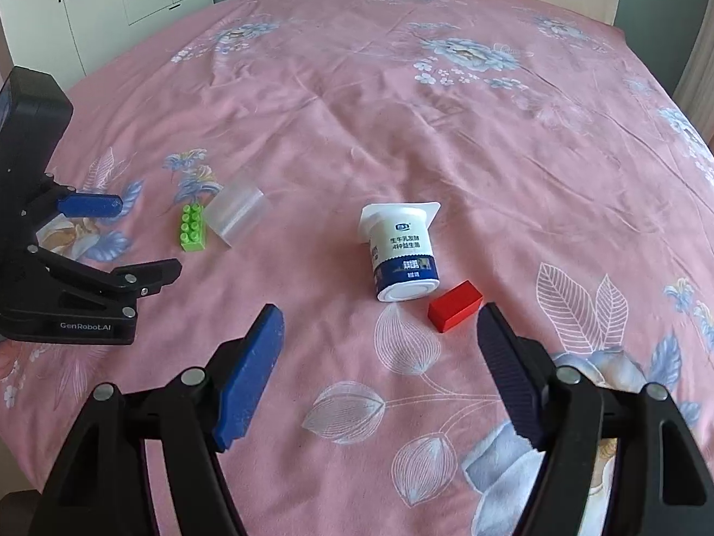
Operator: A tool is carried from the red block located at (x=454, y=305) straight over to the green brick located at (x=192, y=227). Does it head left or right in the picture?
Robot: Left.
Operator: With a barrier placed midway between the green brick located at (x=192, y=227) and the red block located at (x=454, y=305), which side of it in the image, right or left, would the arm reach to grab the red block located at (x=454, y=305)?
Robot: Right.
